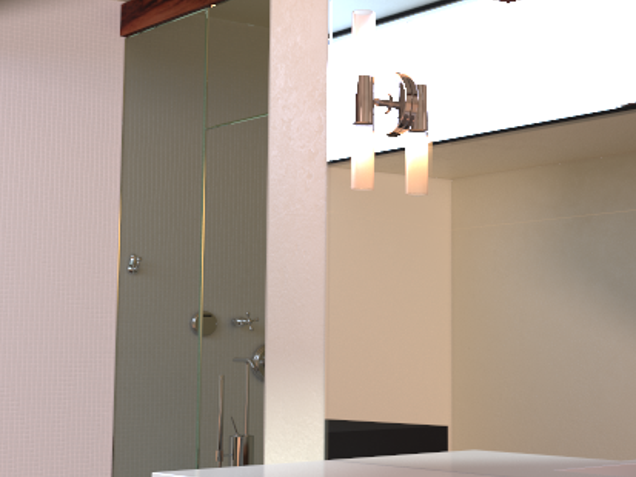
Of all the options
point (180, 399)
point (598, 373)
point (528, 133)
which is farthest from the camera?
point (180, 399)

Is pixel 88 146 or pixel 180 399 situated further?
pixel 88 146

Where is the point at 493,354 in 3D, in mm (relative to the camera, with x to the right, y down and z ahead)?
(290, 193, 2250)

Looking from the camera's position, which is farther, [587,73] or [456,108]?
[456,108]

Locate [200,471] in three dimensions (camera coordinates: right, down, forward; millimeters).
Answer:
(-198, 403, 2416)

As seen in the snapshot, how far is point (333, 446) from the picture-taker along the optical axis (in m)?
2.61

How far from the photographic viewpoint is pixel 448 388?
2.34 meters

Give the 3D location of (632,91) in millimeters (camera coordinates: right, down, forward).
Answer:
(475, -224, 2029)

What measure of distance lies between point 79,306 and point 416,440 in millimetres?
3408

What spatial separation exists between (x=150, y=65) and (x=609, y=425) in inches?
153

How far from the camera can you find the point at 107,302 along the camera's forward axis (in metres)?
5.69

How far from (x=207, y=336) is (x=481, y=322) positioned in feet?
9.57

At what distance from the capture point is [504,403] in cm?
222

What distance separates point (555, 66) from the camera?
2174 millimetres

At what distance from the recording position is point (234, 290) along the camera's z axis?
4.97m

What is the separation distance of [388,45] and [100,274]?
3.33m

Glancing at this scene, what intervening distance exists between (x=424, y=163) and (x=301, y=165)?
414 mm

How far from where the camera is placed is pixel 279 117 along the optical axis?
286 centimetres

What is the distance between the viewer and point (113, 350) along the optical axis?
5697mm

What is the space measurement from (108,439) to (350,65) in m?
3.35

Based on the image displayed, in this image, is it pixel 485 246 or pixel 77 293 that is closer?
pixel 485 246

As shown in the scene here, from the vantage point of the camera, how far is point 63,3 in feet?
18.7

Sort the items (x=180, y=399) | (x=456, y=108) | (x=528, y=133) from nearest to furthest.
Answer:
(x=528, y=133) < (x=456, y=108) < (x=180, y=399)
